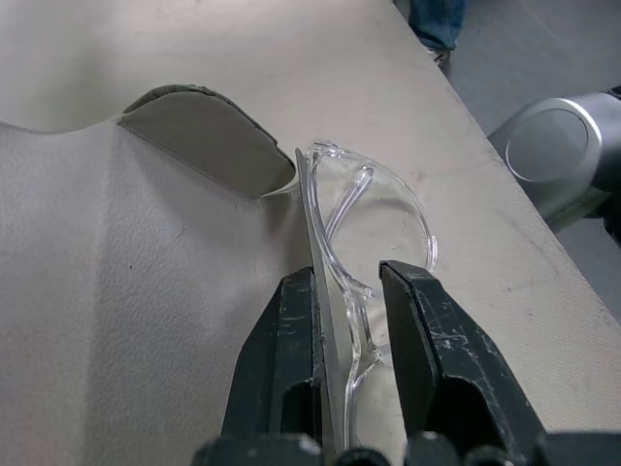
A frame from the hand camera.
How much distance separates the camera from the point at (464, 145)? Report lengths in inches. Return JSON.
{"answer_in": 6.6}
Which has the larger distance to the camera, the point at (552, 264) or the point at (256, 68)? Return JSON.
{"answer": "point at (256, 68)"}
So which is further, the point at (441, 206) or the point at (536, 299)? Return JSON.
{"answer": "point at (441, 206)"}
How far from the camera would you say the point at (408, 170) is? Report lengths in inches. Return JSON.
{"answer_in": 6.5}
Let me know the depth of the point at (485, 163). Report lengths in inches. Return JSON.
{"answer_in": 6.4}
How far do you reckon the point at (552, 264) is from the point at (408, 170)? Report lengths in inches. Return JSON.
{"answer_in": 2.6}
